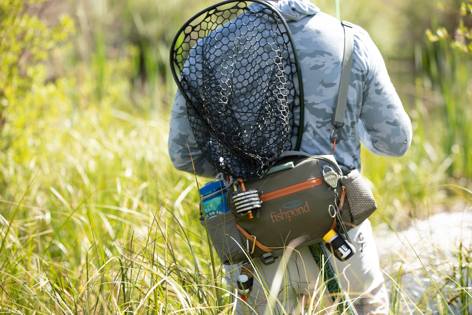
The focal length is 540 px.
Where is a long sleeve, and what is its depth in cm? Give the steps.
Pixel: (382, 110)
Opposite edges: (367, 35), (391, 155)
Span in pixels = √((391 − 367)² + (155 − 35)²) = 122 px
Physical span ≈ 29.7 cm
Distance from the camera = focal length × physical span ÷ span in pixels = 540 × 29.7 ÷ 122 = 131.5 cm
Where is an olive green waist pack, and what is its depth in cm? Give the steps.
Pixel: (290, 209)
Opposite edges: (211, 239), (362, 179)
Span in pixels = √((362 − 211)² + (239 − 179)²) = 162 px
Physical span ≈ 38.0 cm
Distance from the camera = focal length × physical span ÷ span in pixels = 540 × 38.0 ÷ 162 = 126.7 cm
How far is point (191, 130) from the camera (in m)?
1.420
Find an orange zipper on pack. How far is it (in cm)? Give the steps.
Pixel: (291, 189)
Opposite edges: (260, 199), (322, 180)
Span in pixels = √((322 − 260)² + (199 − 180)²) = 65 px
Physical span ≈ 15.0 cm
Distance from the camera = focal length × physical span ÷ span in pixels = 540 × 15.0 ÷ 65 = 124.6 cm
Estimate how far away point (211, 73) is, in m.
1.312
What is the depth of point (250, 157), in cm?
128.4
